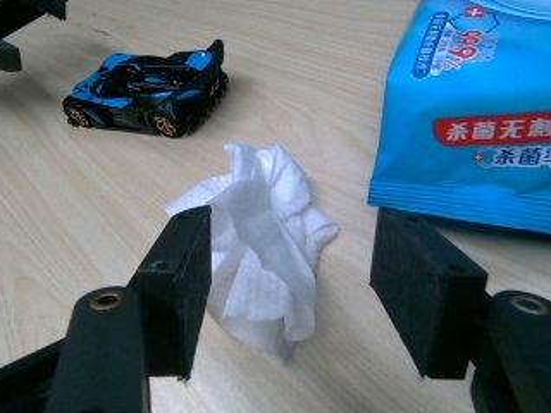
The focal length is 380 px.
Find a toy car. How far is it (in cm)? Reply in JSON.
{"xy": [154, 95], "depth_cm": 24.7}
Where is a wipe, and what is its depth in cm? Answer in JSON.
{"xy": [272, 231], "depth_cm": 15.6}
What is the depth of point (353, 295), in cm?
15.5
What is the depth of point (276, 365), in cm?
14.5
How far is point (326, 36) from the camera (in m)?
0.286
